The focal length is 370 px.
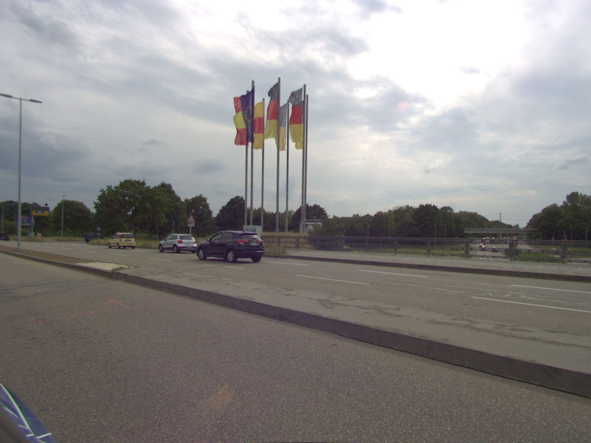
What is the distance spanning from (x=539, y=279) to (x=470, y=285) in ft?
13.9

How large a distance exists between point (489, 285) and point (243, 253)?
10832 millimetres

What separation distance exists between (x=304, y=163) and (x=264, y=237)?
30.6m

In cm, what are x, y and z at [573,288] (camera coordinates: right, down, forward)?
(778, 181, 1007)

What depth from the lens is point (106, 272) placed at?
428 inches

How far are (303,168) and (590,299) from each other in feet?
131

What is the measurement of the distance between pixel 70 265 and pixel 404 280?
11.4 meters

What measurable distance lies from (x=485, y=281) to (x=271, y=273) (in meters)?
6.58

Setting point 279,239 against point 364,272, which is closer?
point 364,272

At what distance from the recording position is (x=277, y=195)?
44.7 metres

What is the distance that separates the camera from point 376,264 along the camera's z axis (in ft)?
56.6

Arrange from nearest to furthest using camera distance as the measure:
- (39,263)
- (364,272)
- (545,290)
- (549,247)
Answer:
(545,290) < (364,272) < (39,263) < (549,247)

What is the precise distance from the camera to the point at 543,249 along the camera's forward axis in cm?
1720

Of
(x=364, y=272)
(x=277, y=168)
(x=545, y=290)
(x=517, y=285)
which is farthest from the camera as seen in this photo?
(x=277, y=168)

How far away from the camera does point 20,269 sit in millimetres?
12408

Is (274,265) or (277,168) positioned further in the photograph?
(277,168)

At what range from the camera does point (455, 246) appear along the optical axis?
20180mm

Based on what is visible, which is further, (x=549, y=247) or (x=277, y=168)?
(x=277, y=168)

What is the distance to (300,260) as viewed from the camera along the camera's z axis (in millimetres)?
18714

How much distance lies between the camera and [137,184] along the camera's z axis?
7712cm

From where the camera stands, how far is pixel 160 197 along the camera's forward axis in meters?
76.0

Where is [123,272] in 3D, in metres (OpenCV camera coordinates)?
(-4.73, 1.37, 10.29)

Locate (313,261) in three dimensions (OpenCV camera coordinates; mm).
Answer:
(878, 1936, 18146)
